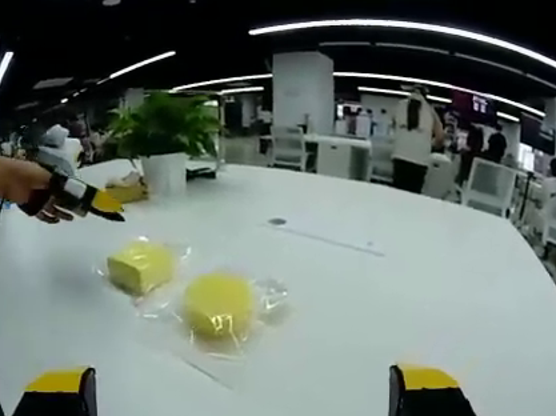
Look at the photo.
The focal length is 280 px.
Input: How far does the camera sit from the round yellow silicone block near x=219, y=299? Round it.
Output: Around 31 centimetres
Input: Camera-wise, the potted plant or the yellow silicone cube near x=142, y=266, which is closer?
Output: The yellow silicone cube
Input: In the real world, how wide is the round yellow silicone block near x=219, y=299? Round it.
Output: Around 8 centimetres
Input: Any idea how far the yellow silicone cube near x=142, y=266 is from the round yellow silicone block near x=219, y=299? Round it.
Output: Around 13 centimetres
